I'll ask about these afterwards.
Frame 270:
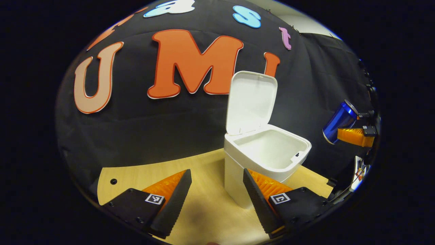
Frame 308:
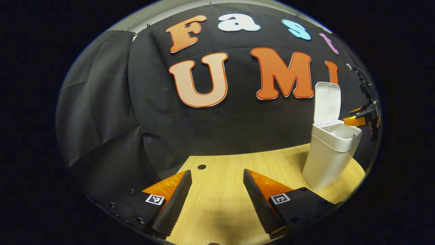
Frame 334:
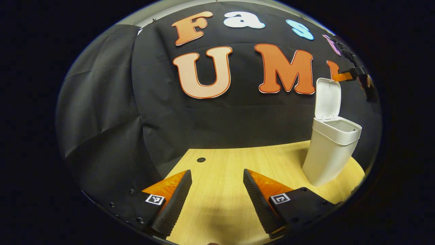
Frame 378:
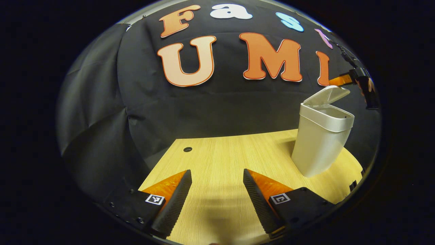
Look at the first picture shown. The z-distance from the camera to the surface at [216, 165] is 52.5 centimetres.
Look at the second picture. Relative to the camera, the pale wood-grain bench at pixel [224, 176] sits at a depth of 49.3 centimetres.
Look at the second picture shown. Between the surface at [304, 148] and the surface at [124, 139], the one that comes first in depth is the surface at [124, 139].
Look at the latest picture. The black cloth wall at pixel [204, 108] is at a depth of 58.4 centimetres.
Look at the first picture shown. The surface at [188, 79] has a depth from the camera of 36.0 centimetres.
